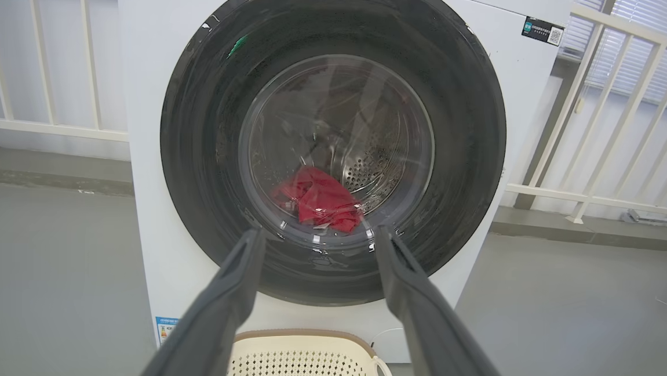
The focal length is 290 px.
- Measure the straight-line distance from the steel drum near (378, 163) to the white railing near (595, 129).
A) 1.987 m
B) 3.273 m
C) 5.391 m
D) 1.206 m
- D
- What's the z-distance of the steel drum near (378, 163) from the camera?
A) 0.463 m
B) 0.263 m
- A
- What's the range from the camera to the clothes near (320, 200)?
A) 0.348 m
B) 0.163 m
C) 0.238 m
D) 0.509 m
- D
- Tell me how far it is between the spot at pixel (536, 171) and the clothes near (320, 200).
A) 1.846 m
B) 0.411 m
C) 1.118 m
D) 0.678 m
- C
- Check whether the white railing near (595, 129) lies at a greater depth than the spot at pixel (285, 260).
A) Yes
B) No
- A
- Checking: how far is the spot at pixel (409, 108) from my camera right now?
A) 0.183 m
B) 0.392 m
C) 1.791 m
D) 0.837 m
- B
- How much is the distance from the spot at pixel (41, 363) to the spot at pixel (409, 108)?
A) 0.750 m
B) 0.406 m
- A
